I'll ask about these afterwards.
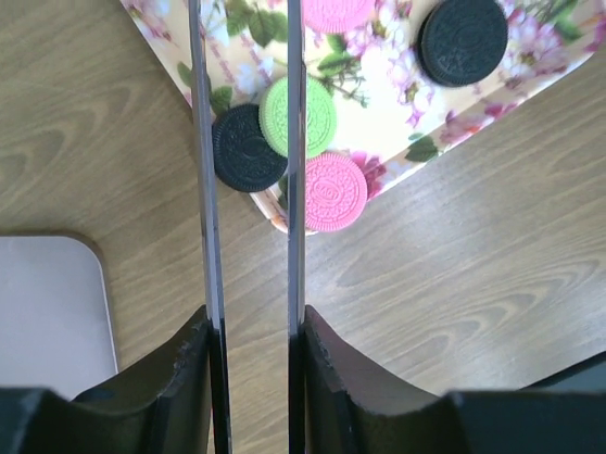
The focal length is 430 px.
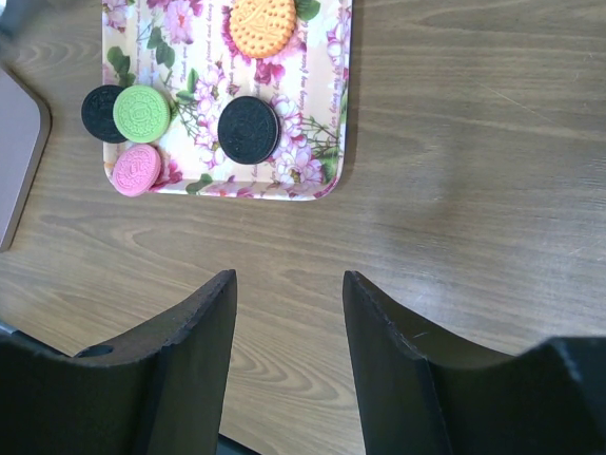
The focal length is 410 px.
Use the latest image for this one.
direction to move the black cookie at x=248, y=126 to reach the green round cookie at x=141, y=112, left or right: left
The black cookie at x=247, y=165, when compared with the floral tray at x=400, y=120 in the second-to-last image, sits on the left.
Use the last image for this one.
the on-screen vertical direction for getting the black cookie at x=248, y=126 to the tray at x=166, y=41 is up
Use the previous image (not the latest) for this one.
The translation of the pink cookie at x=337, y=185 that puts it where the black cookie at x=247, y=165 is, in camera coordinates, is 5.0 cm left, 0.7 cm up and 1.7 cm back.
